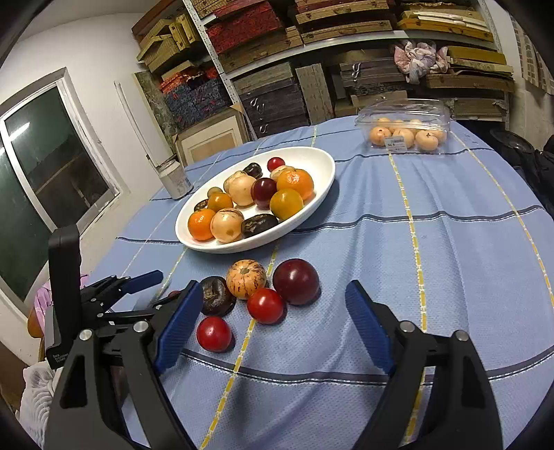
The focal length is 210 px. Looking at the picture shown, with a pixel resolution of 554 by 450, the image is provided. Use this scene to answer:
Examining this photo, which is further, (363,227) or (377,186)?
(377,186)

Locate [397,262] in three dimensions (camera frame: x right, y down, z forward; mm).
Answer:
(114, 32, 171)

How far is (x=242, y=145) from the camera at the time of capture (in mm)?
626

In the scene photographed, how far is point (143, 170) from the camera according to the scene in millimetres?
1312

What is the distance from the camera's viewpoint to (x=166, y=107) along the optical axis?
55.08 inches

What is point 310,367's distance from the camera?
12.9cm

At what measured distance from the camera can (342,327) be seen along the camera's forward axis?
0.480 feet

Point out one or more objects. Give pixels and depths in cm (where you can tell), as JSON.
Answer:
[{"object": "tin can", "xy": [175, 180], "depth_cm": 47.3}, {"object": "dark brown fruit", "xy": [216, 296], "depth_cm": 19.6}, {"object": "white oval plate", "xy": [325, 166]}, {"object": "dark red plum", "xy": [296, 282], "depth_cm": 16.5}, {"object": "striped orange fruit", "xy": [247, 279], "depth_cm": 18.7}]

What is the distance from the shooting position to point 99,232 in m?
1.036

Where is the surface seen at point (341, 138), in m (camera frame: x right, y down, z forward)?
(0.148, -0.195, 0.421)

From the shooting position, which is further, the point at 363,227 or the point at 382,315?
the point at 363,227

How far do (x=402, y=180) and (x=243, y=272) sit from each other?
23.8cm

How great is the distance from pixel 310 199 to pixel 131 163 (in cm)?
148.5

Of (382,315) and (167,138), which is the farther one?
(167,138)

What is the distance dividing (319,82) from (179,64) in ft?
3.901

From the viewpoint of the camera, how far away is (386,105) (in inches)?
12.39

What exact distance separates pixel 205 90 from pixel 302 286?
1.601m

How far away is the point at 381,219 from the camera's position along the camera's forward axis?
21.5 centimetres
